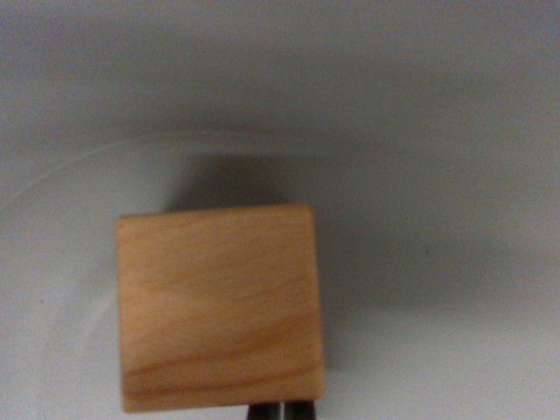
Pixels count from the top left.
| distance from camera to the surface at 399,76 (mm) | 156 |
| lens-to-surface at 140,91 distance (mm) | 155 |
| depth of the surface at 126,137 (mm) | 155 |
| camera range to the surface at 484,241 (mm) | 160 |
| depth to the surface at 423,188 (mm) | 159 |
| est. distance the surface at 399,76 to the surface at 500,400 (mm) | 101 |
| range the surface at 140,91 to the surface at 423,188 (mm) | 87 |
